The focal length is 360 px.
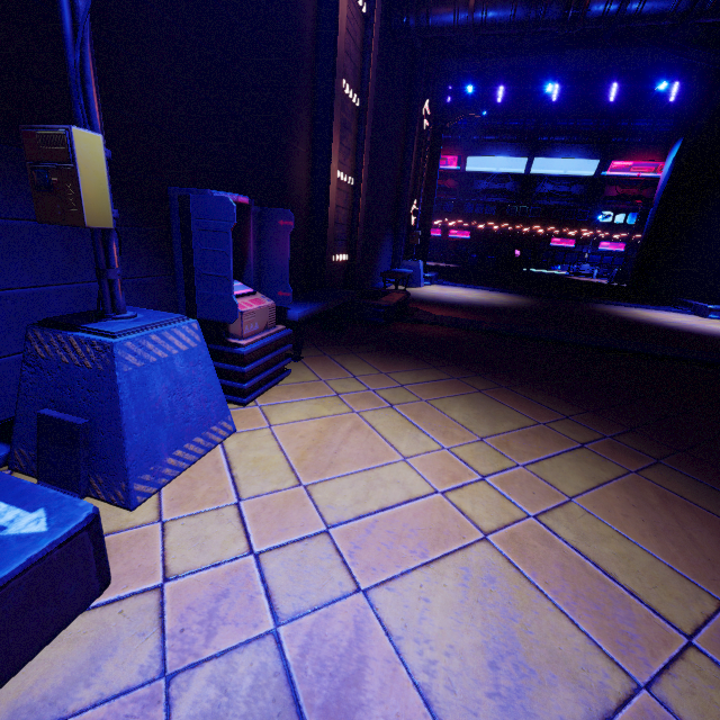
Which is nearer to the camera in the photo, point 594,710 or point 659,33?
point 594,710

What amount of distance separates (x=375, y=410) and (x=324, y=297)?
2618 millimetres

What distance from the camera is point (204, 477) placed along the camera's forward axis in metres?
2.55

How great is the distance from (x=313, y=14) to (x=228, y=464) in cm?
749

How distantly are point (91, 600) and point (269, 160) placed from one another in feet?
19.0

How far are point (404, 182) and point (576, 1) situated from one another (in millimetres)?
6873

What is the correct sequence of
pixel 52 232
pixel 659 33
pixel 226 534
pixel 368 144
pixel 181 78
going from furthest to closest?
1. pixel 659 33
2. pixel 368 144
3. pixel 181 78
4. pixel 52 232
5. pixel 226 534

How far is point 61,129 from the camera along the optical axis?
6.07 feet

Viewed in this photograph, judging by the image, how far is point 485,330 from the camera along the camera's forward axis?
7711 mm

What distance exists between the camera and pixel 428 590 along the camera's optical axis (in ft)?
6.14

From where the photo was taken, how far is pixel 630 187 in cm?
2816

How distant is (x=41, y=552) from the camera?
1.41 m

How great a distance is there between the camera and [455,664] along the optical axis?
61.1 inches

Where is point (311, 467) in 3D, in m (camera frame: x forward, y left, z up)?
(2.77, 0.38, -0.83)

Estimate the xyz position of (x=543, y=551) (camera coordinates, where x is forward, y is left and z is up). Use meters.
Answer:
(2.18, -1.11, -1.16)

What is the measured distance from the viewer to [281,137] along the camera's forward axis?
5852 mm

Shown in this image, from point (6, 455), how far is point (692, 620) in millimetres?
4233

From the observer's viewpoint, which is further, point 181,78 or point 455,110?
point 455,110

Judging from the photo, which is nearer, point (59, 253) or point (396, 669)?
point (396, 669)

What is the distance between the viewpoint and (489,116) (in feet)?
94.1

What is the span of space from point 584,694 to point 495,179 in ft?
116

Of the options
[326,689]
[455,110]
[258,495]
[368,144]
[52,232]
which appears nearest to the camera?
[326,689]

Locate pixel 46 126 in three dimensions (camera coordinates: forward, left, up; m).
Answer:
(1.88, 1.63, 1.22)
